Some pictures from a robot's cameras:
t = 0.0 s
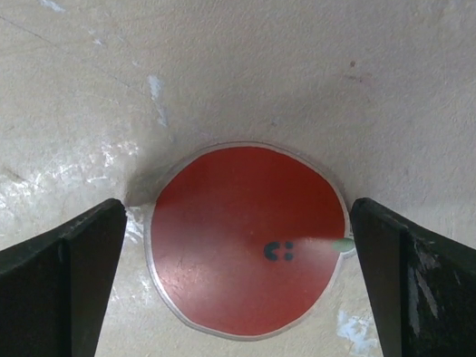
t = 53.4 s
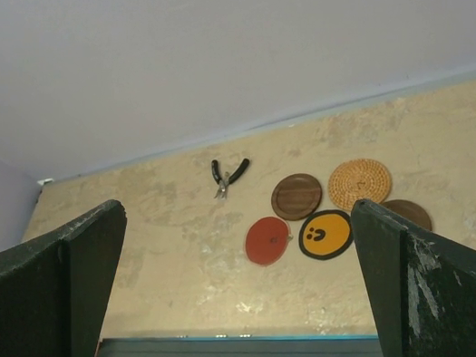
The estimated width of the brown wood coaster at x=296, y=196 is 9 cm.
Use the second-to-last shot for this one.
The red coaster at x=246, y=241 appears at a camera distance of 15 cm.
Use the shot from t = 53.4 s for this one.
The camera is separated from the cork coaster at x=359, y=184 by 63 cm.
